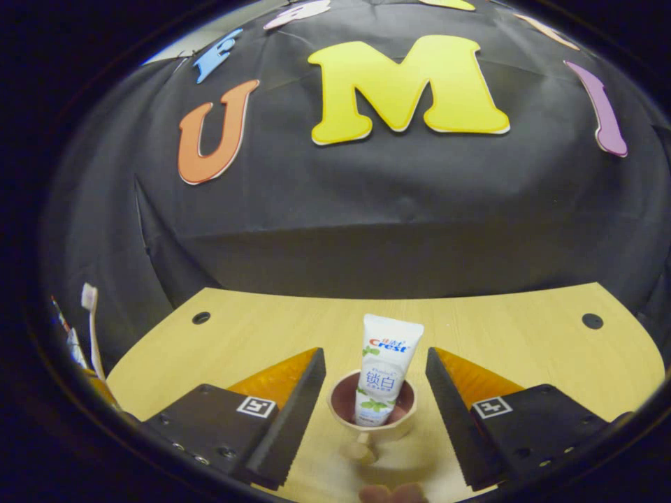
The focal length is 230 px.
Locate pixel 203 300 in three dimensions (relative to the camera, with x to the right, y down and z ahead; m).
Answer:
(-0.390, 0.144, 0.574)

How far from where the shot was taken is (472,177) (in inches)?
11.96

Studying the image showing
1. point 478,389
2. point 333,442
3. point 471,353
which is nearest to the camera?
point 478,389

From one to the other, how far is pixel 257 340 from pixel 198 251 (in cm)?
36.4

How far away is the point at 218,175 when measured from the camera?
47.8 centimetres

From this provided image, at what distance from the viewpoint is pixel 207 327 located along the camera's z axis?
1.423 ft

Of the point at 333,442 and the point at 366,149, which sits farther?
the point at 366,149

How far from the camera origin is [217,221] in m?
0.52

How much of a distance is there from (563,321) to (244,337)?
0.61 metres

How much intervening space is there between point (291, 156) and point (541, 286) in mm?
598

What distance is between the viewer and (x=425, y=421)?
0.17m

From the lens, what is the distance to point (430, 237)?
373 mm

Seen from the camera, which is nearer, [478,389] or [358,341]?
[478,389]

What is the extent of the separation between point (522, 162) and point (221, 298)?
75.9 centimetres

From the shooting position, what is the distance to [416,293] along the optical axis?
16.93 inches

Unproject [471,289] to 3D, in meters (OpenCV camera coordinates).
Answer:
(0.267, 0.081, 0.392)

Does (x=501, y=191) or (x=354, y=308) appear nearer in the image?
(x=501, y=191)

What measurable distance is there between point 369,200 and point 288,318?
0.30m

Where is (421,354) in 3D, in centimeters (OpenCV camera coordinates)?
(12.1, 16.8, 28.5)

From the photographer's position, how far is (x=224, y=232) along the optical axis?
1.728 feet

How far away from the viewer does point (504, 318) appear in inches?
12.30

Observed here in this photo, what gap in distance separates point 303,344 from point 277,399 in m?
0.29

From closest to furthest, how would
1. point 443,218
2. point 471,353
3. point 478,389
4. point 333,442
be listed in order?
point 478,389, point 333,442, point 471,353, point 443,218
